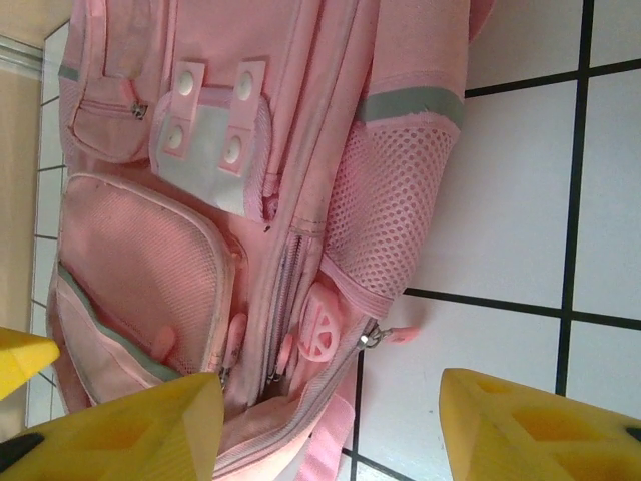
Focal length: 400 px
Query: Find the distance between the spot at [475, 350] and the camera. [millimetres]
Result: 188
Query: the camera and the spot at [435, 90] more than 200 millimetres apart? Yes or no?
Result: No.
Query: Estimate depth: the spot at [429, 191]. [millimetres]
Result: 159
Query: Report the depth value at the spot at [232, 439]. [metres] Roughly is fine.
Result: 0.21
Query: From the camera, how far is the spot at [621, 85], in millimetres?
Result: 154
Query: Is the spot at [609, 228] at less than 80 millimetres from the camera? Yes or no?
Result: No.
